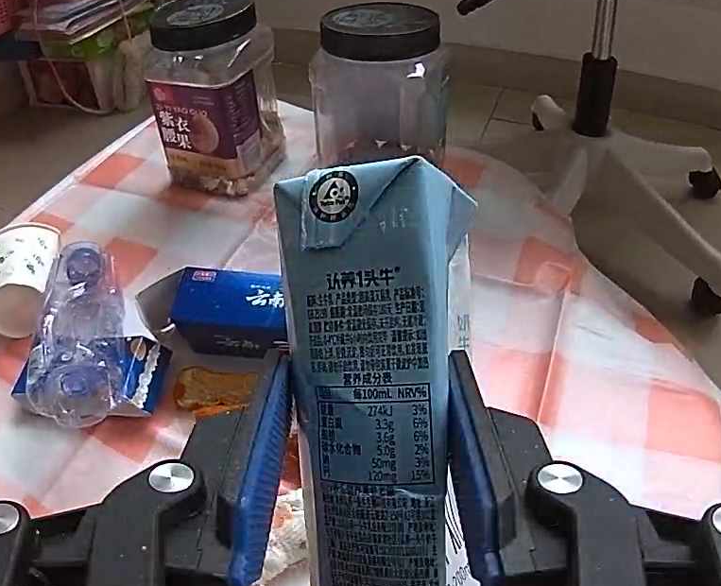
**Is the distance from the camera to the spot at pixel (202, 304) smaller than the distance from the camera to the spot at pixel (540, 25)? True or false?**
true

**From where the camera stands, is the spot at pixel (308, 348) or the spot at pixel (685, 378) closer?**
the spot at pixel (308, 348)

**depth from camera for the spot at pixel (540, 400)**
around 13.6 inches

**What's the camera depth reading for the spot at pixel (228, 221)?**
around 19.5 inches

**What's the spatial distance between the spot at pixel (228, 221) and the spot at pixel (685, 378)?**
around 15.1 inches

**Depth to the spot at pixel (95, 253), please.**
around 15.6 inches

